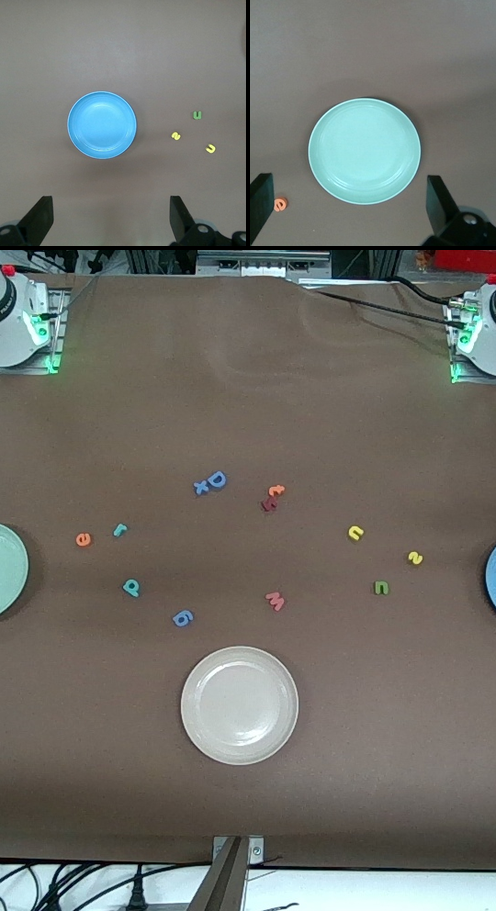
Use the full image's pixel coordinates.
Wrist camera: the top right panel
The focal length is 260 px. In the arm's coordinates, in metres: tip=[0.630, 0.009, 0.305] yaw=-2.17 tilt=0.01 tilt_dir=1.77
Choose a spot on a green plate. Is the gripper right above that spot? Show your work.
Green plate: at (364, 150)
Where the gripper would land: (363, 100)
Error right in the image: about 0.002 m
Error up in the image: about -0.098 m
Image right, in the arm's axes = (cos(yaw), sin(yaw)) = (cos(-2.17), sin(-2.17)) = (-0.564, -0.826)
Image up, in the arm's axes = (-sin(yaw), cos(yaw)) = (0.826, -0.564)
Move = error right * image right + error up * image up = 0.002 * (-0.564, -0.826) + (-0.098) * (0.826, -0.564) = (-0.082, 0.054) m
Goal = tip + move = (0.630, 0.009) + (-0.082, 0.054) = (0.548, 0.063) m
Distance to move = sqrt((-0.082)^2 + 0.054^2) = 0.098 m
Lined up (within 0.02 m)? 0.098 >= 0.02, so no
